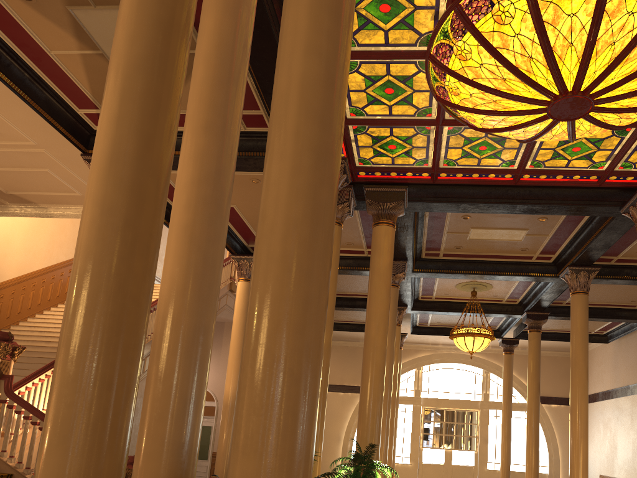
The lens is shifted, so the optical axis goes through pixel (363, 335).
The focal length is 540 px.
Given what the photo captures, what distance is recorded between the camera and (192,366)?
312 cm

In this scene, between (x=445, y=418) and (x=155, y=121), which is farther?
(x=445, y=418)

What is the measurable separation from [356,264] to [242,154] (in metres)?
5.18

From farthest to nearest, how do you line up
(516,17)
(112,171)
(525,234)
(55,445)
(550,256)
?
1. (550,256)
2. (525,234)
3. (516,17)
4. (112,171)
5. (55,445)

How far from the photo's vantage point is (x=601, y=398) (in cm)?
2003

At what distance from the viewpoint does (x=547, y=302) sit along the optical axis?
14098 millimetres

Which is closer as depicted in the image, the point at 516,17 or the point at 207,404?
the point at 516,17

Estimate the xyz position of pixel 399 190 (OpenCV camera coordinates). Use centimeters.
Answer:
(55, -218, 812)

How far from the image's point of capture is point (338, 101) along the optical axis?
8.12 ft

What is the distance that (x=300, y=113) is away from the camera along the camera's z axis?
2.37 metres

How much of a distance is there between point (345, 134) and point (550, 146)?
2.78 metres

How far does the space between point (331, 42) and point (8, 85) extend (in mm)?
5741

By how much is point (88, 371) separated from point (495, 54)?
462cm

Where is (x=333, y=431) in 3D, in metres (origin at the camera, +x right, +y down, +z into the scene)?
(-1.15, 4.25, 23.90)

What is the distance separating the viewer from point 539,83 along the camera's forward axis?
525 cm

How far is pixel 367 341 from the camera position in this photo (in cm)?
791

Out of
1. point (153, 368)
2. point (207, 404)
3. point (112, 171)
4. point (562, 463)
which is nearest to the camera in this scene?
point (112, 171)

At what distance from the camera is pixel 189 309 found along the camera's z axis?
10.3 feet

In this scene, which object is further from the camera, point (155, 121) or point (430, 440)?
point (430, 440)

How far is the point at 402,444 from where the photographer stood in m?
23.3

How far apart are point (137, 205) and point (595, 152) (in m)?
6.78

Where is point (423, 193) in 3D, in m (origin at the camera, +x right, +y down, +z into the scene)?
(0.96, -2.27, 8.62)

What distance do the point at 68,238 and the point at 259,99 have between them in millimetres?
10545
